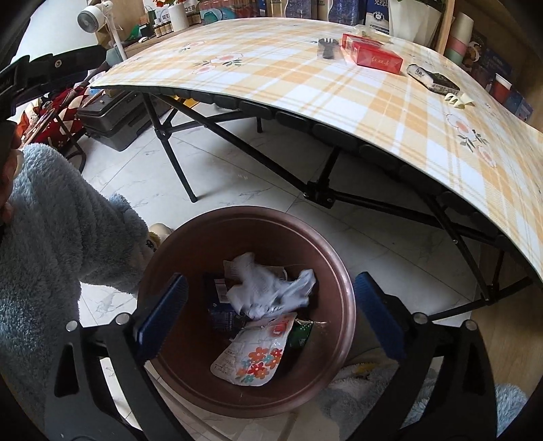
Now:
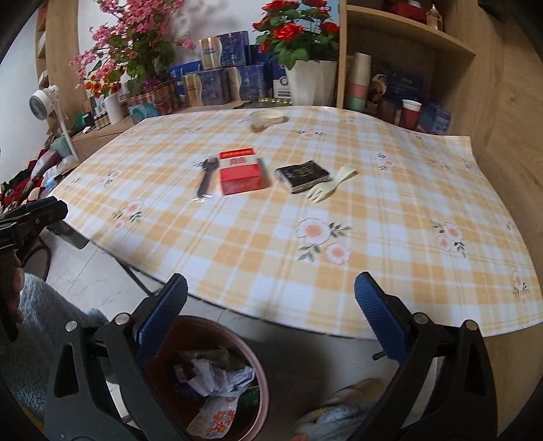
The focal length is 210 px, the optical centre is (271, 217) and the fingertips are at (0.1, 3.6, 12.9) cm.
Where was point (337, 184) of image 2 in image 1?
[465, 103]
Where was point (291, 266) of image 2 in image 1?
[456, 146]
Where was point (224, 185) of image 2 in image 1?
[361, 53]
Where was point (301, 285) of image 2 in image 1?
[471, 168]
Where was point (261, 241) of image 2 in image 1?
[419, 112]
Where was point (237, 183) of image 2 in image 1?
[375, 56]
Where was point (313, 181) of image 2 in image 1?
[448, 88]
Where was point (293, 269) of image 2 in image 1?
[459, 150]
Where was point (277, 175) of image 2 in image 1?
[411, 69]
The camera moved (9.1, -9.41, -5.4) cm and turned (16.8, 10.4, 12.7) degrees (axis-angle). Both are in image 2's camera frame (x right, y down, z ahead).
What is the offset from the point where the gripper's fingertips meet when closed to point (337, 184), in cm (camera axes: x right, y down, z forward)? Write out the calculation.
Match in image 1: (465, 103)
Lens distortion: too large to triangulate
Estimated depth: about 28.9 cm
Right of the camera: about 9.5 cm
Down from the camera: about -4.7 cm
Offset = (right, down, depth) - fingertips = (9.5, -4.7, 28.9) - (0.1, 3.6, 12.9) = (9.4, -8.3, 16.0) cm
Between the fingers? no
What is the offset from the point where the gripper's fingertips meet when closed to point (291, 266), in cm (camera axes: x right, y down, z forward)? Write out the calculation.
Match in image 1: (456, 146)
Lens distortion: too large to triangulate
Estimated depth: about 20.0 cm
Right of the camera = (x - centre x) * depth / focal length = (291 - 271) * 20.0 / 210 = 1.9 cm
Down from the camera = (y - centre y) * depth / focal length = (266 - 217) * 20.0 / 210 = 4.7 cm
Offset = (right, down, depth) - fingertips = (1.9, 4.7, 20.0) - (0.1, 3.6, 12.9) = (1.8, 1.1, 7.1) cm
Between the fingers? no
